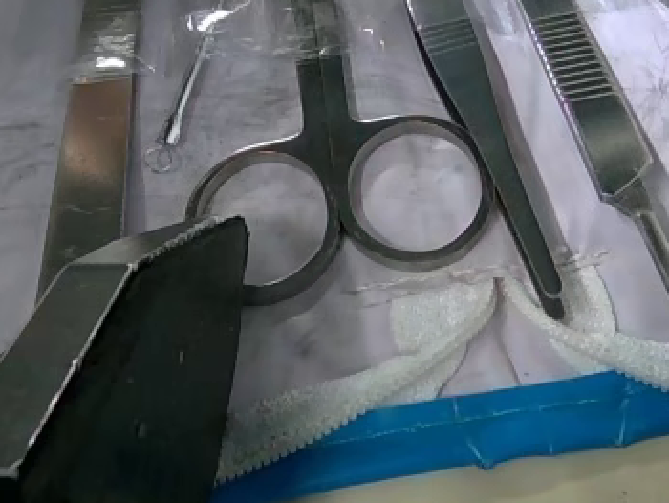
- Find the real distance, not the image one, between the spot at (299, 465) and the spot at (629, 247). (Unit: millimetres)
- 57 mm
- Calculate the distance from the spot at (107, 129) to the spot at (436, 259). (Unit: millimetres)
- 59 mm
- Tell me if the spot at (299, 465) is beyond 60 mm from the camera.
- Yes
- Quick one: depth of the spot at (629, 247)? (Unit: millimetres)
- 109 mm
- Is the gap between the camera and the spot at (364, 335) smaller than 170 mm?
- Yes
